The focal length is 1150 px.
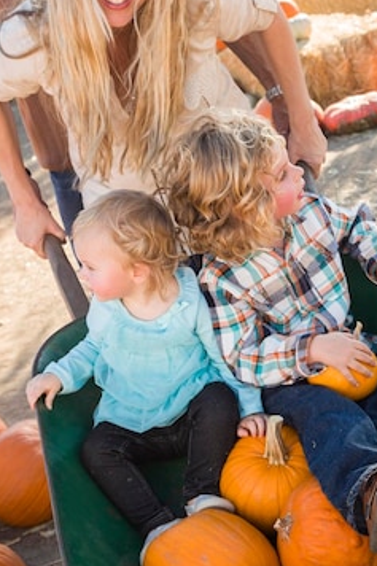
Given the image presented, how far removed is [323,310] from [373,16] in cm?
614

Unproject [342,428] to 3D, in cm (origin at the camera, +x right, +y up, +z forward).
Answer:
(32, -30, 241)

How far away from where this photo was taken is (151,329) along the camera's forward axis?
2.75 metres

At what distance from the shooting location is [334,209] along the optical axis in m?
2.84

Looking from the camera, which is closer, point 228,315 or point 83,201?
point 228,315

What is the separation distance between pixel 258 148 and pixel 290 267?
1.09 ft

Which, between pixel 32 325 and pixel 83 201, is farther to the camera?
pixel 32 325

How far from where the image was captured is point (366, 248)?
275 cm

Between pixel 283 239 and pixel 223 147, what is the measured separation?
0.34 metres

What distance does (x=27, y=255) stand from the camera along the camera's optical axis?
736cm

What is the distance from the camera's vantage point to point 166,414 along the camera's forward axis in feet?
9.09

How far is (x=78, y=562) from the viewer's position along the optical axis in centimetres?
227

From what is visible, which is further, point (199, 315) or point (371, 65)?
point (371, 65)

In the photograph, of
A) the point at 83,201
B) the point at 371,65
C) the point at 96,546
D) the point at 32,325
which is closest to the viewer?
the point at 96,546

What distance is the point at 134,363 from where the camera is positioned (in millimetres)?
2792

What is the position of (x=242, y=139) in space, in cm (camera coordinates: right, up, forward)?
(12, 32, 259)

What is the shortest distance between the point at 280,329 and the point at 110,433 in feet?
1.55

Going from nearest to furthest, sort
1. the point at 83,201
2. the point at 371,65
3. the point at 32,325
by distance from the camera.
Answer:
1. the point at 83,201
2. the point at 32,325
3. the point at 371,65

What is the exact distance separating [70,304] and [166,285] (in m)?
0.50

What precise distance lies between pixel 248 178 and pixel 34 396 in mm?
707

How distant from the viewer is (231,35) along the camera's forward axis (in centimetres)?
304

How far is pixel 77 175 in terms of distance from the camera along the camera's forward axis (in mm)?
3316

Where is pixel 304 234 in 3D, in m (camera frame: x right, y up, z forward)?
(0.28, 0.12, 2.77)
